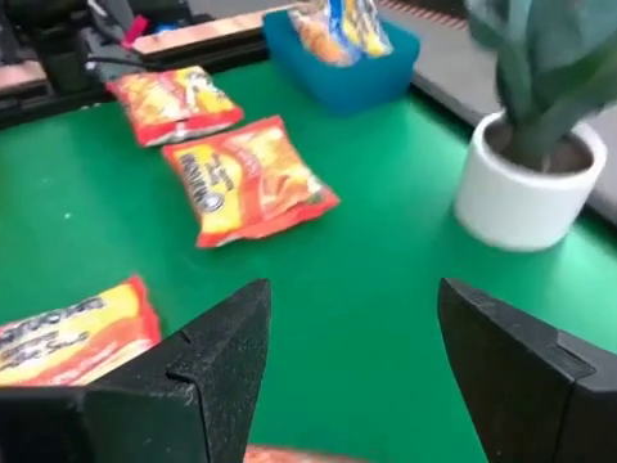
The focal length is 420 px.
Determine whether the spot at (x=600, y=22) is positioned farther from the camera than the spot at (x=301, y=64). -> no
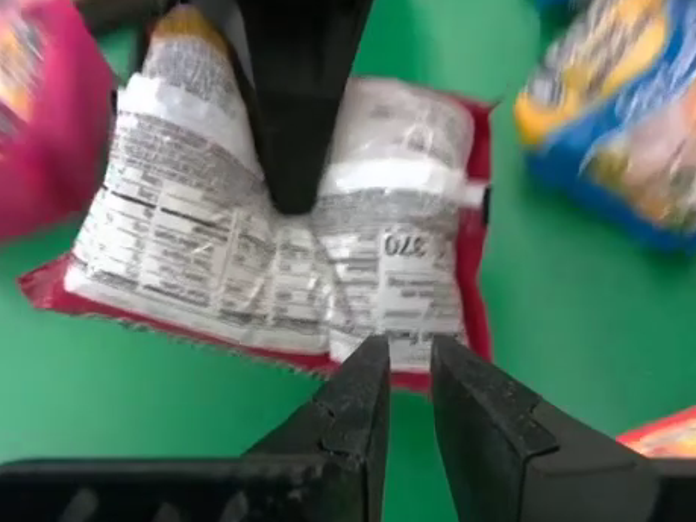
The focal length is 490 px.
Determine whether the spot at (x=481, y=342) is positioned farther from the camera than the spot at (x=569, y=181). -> no
